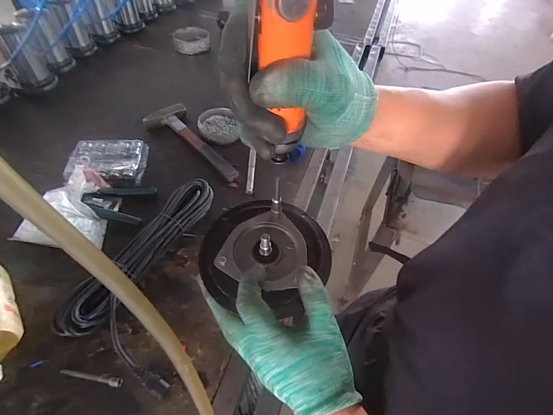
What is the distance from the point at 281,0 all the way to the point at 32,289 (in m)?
0.68

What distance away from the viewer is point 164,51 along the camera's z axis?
4.174 ft

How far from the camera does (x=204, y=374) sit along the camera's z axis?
1.639ft

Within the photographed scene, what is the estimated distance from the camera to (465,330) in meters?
0.22

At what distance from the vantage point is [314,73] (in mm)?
201

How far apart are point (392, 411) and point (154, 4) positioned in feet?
5.82

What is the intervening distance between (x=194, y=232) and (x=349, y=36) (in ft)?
4.07

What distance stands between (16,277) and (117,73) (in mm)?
792

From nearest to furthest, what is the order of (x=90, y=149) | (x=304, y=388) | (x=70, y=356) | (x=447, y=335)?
(x=447, y=335), (x=304, y=388), (x=70, y=356), (x=90, y=149)

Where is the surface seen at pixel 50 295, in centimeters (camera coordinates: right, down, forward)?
(-42.1, 16.5, 58.7)

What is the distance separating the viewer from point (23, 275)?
1.966 feet

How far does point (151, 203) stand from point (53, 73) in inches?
26.12

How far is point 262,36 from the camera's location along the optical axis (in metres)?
0.20

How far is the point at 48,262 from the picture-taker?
0.62 meters

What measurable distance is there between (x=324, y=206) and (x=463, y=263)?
47.2cm

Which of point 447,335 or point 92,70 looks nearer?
point 447,335

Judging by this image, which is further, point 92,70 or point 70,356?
point 92,70

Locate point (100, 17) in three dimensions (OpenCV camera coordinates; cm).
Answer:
(-66.6, -71.9, 118.9)

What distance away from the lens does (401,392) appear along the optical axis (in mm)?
269

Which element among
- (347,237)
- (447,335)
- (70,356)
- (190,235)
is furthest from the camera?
(347,237)

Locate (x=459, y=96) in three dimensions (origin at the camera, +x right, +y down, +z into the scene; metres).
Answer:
(0.184, -0.112, 0.316)

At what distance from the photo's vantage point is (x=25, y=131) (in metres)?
0.88

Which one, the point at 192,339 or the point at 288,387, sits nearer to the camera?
the point at 288,387
